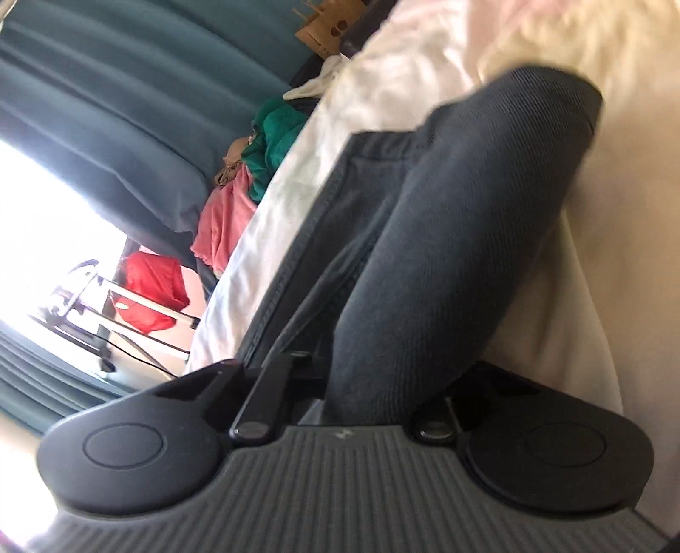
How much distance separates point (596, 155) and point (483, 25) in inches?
8.03

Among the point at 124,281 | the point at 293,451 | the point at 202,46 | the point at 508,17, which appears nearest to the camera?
the point at 293,451

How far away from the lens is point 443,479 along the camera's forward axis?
0.141 feet

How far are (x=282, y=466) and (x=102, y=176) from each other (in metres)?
1.534

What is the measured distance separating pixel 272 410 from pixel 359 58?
0.502 metres

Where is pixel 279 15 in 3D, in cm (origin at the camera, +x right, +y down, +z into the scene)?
(-33.6, -125.2, 120.7)

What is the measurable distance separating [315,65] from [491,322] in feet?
5.140

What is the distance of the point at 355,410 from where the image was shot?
0.221ft

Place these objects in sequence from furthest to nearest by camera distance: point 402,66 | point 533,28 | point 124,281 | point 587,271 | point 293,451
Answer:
point 124,281 → point 402,66 → point 533,28 → point 587,271 → point 293,451

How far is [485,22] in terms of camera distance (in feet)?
0.697

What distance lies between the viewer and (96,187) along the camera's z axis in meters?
1.050

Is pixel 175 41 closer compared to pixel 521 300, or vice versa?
pixel 521 300

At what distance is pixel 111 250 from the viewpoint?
49.73 inches

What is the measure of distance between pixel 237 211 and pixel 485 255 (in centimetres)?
109.0

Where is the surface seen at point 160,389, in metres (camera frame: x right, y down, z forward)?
(-0.047, 0.031, 0.066)

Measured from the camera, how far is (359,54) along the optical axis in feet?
1.412

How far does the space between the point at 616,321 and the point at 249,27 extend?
5.563 feet

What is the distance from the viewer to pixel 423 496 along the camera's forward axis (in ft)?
0.130

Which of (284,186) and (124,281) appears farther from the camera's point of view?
(124,281)

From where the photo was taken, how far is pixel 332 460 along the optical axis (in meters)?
0.049

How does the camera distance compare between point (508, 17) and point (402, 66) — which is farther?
point (402, 66)

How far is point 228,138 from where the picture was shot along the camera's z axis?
127.6 cm

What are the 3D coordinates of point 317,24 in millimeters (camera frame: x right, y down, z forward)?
(-121, -1033, 1074)
